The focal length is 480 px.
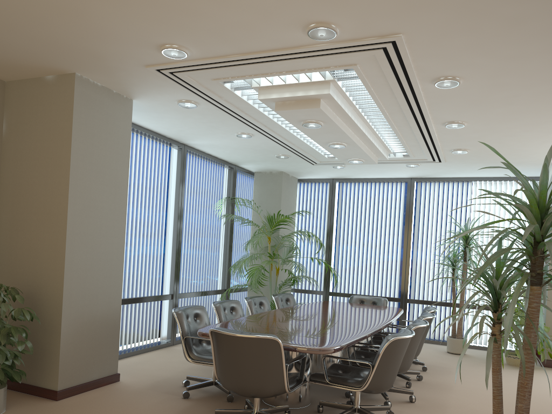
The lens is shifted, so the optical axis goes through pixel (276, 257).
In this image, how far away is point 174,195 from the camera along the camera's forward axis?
713 centimetres

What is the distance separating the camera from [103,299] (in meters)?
4.89

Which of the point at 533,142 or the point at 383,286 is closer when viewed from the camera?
the point at 533,142

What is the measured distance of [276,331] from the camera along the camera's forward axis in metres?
4.48

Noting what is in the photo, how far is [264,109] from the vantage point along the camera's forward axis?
208 inches

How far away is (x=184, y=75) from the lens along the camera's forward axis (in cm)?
425

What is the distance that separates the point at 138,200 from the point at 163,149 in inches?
36.9

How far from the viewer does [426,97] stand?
177 inches

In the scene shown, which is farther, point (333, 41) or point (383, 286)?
point (383, 286)

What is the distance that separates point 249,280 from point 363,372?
4.96 metres

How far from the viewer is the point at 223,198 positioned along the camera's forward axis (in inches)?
336

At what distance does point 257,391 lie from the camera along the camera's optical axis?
376 centimetres

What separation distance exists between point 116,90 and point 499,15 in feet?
11.6

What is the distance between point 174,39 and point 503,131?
388cm

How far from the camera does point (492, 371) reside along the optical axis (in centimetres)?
214

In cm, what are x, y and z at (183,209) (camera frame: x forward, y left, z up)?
(721, 141, 72)

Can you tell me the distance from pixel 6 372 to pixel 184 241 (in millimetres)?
3875

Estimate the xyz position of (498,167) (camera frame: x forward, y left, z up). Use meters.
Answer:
(2.10, -0.98, 0.40)

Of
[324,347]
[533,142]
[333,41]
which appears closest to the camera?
[333,41]

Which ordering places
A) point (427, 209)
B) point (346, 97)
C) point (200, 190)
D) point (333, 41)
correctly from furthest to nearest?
1. point (427, 209)
2. point (200, 190)
3. point (346, 97)
4. point (333, 41)

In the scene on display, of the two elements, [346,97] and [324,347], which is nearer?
[324,347]

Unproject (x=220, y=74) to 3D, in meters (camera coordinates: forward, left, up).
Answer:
(4.23, 0.49, 1.63)

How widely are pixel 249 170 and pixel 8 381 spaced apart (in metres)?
5.68
